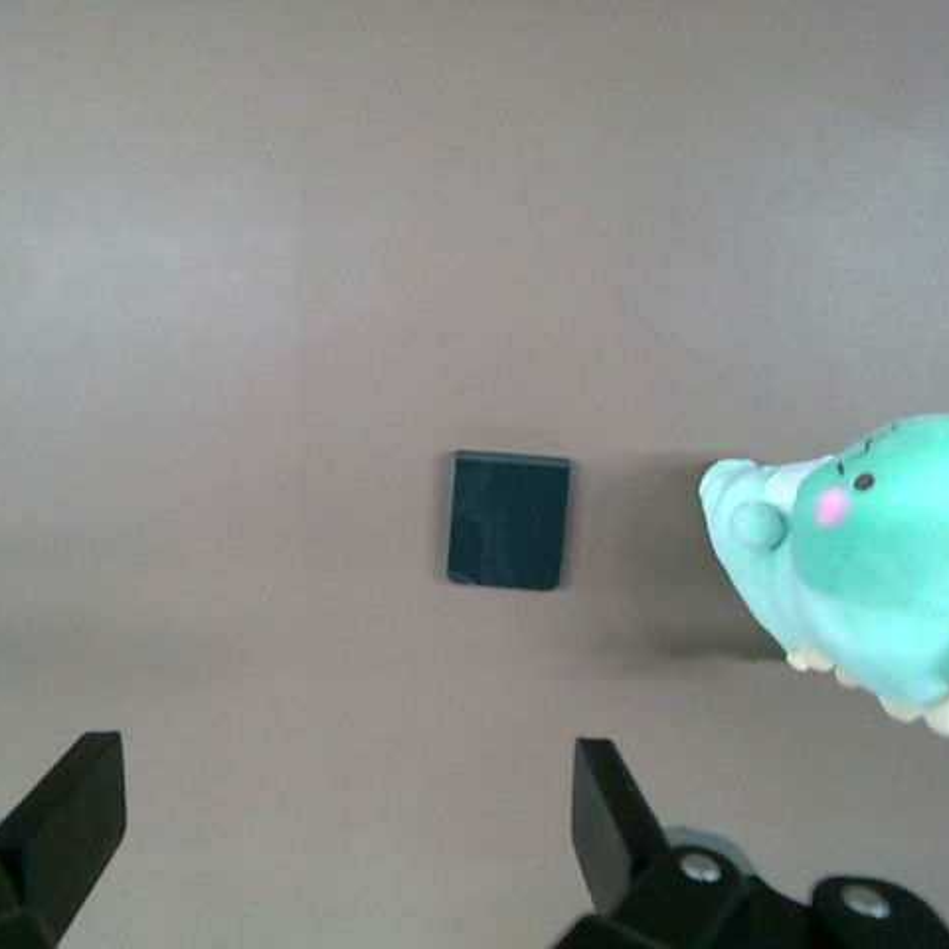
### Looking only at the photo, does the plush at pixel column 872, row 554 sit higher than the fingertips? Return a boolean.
True

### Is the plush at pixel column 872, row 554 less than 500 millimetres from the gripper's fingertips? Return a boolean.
True

